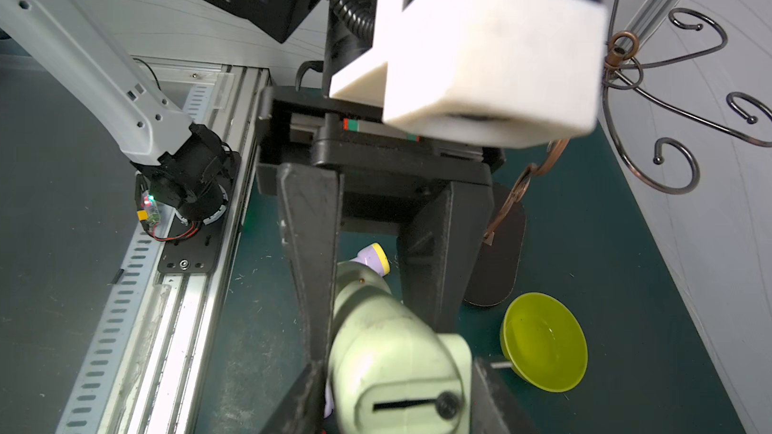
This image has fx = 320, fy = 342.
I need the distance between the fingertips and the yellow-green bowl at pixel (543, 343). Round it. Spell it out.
Forty-five centimetres
